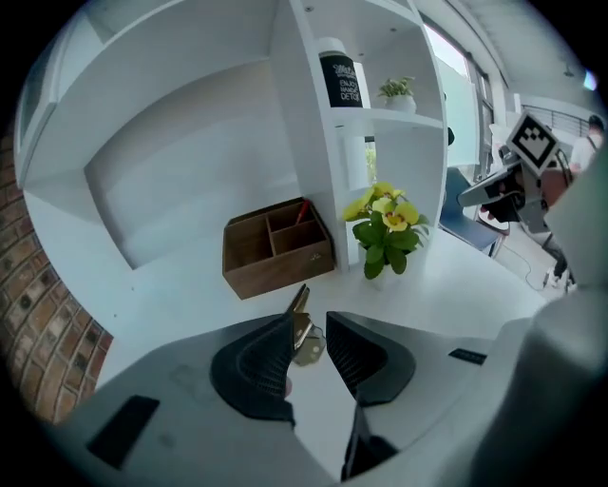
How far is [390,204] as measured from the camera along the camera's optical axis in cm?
15.8

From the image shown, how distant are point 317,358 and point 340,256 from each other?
6.14 inches

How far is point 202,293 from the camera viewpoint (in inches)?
10.79

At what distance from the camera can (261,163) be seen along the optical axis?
402 millimetres

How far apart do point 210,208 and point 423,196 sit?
61.1 centimetres

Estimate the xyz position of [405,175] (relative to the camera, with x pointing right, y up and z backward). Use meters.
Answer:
(0.259, 0.179, -0.316)

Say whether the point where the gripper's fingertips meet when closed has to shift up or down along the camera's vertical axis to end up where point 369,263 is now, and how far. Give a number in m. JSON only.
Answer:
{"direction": "up", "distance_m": 0.029}

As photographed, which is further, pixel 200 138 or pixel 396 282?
pixel 200 138

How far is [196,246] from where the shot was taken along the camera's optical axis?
1.348 ft

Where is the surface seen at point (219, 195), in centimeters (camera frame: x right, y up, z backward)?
(-27.6, 15.2, -40.2)

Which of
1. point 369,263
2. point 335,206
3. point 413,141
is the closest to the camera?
point 369,263

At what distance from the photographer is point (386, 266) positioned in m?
0.167

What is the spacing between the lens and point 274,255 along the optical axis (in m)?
0.230

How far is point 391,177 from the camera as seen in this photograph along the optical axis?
1.192ft

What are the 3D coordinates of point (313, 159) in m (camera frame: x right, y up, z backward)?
(0.011, 0.132, -0.206)

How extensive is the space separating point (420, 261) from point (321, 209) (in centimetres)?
20.9

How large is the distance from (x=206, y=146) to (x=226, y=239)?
1.018 feet

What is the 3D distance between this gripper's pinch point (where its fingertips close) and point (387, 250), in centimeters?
10.8

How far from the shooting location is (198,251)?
0.395m

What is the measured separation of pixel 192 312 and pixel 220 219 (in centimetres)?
30.6

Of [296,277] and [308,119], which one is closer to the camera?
[308,119]

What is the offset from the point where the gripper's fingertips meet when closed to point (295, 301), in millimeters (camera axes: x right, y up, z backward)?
(-25, -38, -106)

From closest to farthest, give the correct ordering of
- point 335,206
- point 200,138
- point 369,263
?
1. point 369,263
2. point 335,206
3. point 200,138

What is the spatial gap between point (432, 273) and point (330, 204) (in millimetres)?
212

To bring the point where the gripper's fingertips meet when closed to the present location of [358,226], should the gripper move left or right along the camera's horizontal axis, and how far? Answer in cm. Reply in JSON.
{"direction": "right", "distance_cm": 5.3}

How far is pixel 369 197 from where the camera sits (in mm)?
171

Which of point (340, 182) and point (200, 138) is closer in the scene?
point (340, 182)
